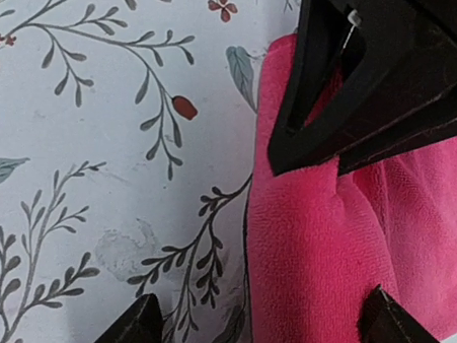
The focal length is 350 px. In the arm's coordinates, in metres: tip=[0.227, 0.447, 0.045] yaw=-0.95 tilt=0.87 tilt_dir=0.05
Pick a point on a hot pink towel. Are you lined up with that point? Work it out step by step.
Hot pink towel: at (329, 237)
Spot straight below the gripper: (251, 306)
Gap right in the image ≈ 0.018 m
Gap up in the image ≈ 0.022 m
Image right, in the arm's axes = (cos(yaw), sin(yaw)) = (cos(-0.95), sin(-0.95)) = (0.582, -0.813)
Image up, in the arm's axes = (-sin(yaw), cos(yaw)) = (0.813, 0.582)
Move = gap right × image right + gap up × image up = 0.018 × (0.582, -0.813) + 0.022 × (0.813, 0.582) = (0.028, -0.002) m
Target = tip + move = (0.227, 0.447) + (0.028, -0.002) = (0.255, 0.445) m
Length of the move = √(0.028² + (-0.002)²) = 0.028 m
Lined up (within 0.02 m)? 0.028 ≥ 0.02, so no
